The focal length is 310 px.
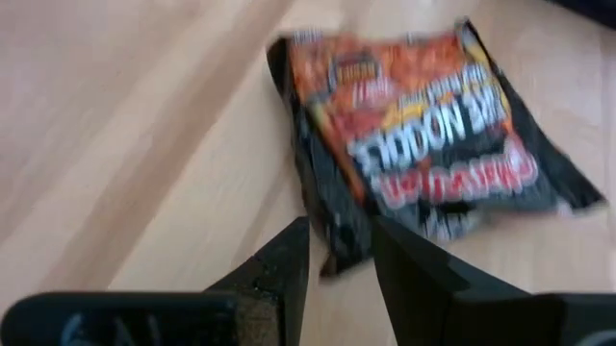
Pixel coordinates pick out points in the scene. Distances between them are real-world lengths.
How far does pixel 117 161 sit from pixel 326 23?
0.381 ft

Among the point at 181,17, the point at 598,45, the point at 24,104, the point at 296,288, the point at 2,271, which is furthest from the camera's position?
the point at 598,45

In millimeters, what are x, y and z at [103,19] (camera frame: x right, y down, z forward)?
(-92, -69, 137)

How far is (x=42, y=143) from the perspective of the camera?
11.3 cm

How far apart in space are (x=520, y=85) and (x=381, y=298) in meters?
0.139

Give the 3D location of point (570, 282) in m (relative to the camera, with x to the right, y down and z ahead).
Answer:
(0.117, 0.048, 0.138)

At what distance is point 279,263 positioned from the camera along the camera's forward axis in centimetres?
6.9

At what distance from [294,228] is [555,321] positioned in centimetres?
6.6

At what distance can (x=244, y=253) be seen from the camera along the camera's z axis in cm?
11.2

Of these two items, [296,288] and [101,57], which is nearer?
[296,288]

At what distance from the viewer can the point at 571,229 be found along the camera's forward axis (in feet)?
0.482

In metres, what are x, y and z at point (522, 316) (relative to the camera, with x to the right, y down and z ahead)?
(0.028, 0.019, 0.041)

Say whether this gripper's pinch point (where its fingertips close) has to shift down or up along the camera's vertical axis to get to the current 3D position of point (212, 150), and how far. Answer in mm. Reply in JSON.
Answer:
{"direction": "up", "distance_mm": 28}

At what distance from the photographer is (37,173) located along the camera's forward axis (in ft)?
0.354

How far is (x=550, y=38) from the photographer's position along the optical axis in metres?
0.185

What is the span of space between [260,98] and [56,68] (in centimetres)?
8.3

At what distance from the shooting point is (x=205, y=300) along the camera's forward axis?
0.035 m

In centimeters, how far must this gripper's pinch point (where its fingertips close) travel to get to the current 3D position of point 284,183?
2.9

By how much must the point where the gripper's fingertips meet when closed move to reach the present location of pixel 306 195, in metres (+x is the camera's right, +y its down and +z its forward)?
(-0.012, -0.010, 0.017)

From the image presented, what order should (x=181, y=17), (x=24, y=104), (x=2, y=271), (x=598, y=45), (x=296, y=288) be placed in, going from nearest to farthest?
(x=296, y=288) → (x=2, y=271) → (x=24, y=104) → (x=181, y=17) → (x=598, y=45)

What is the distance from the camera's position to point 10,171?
0.350ft

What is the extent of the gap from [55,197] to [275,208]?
0.250ft

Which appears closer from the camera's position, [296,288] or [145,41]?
[296,288]

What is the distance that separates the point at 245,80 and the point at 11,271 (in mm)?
108

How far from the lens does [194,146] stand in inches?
4.85

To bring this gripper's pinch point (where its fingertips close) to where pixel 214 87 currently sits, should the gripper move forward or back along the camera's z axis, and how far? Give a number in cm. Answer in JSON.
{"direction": "forward", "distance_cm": 2.7}
